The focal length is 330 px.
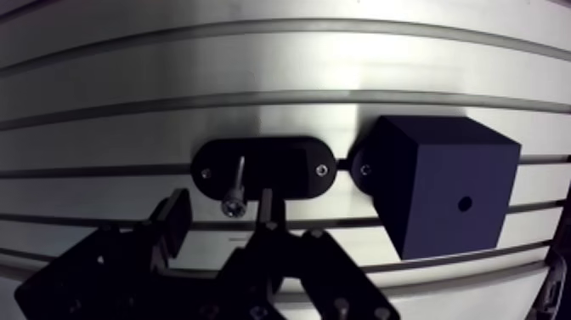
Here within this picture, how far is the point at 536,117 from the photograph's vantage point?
0.720ft

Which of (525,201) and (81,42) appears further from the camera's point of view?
(525,201)

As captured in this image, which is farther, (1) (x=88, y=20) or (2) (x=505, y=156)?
(1) (x=88, y=20)

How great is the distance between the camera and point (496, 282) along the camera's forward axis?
27.3 centimetres

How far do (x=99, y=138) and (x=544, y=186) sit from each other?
40.6 centimetres

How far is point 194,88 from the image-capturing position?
21.7cm

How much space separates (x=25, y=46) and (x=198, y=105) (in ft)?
0.56

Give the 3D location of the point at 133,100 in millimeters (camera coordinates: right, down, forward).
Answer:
(-109, -50, 220)

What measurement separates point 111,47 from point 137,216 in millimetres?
140

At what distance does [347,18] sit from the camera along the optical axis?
0.20 metres

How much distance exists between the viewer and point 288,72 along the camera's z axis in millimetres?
213

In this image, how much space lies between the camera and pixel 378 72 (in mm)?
212

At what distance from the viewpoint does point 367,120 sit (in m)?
0.23

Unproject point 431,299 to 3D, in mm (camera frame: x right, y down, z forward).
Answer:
(146, 127, 277)

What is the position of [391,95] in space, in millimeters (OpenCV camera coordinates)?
(80, -53, 224)

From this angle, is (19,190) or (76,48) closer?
(76,48)

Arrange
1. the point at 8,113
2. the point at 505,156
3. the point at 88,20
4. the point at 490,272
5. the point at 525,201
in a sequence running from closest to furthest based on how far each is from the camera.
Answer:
1. the point at 505,156
2. the point at 88,20
3. the point at 8,113
4. the point at 525,201
5. the point at 490,272

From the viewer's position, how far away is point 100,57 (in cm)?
20.7

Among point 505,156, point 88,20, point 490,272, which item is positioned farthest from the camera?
point 490,272

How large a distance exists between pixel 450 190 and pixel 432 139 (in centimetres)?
3.1

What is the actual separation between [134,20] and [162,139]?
0.09 metres

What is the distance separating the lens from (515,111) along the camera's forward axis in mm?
218

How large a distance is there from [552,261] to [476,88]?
0.26 meters
